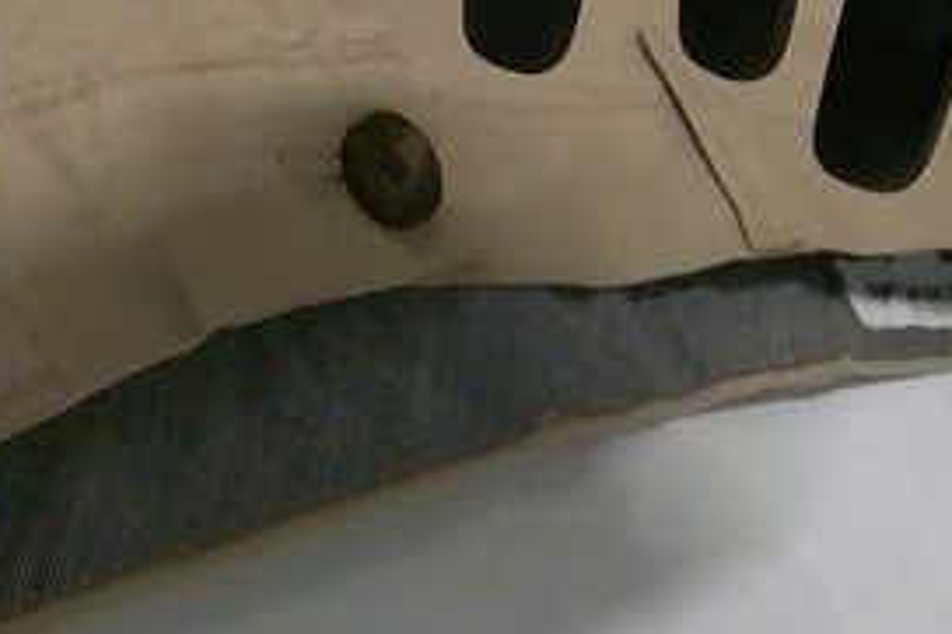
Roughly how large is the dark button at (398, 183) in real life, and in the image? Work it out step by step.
True size ≈ 1.8 cm
Edge pixels: (365, 117), (418, 223)
Apparent size = √((418 − 365)² + (223 − 117)²) = 119 px
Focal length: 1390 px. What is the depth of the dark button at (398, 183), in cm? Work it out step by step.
Distance from the camera = focal length × true size ÷ apparent size = 1390 × 1.8 ÷ 119 = 21.0 cm
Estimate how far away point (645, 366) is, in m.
0.24
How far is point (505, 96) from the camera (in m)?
0.24
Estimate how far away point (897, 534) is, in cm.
26.2
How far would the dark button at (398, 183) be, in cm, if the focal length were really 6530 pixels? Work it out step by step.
Distance from the camera = focal length × true size ÷ apparent size = 6530 × 1.8 ÷ 119 = 98.8 cm
